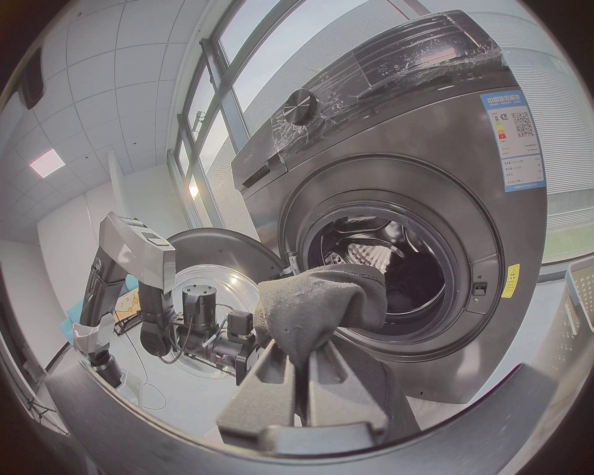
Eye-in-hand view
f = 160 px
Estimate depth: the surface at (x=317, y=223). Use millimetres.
301 mm
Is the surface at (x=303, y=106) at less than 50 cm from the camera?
yep
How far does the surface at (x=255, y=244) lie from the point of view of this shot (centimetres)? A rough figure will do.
38 cm
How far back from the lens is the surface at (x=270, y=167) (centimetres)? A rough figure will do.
31 cm
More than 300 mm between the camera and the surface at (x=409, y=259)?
yep
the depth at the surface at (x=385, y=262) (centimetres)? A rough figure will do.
53 cm
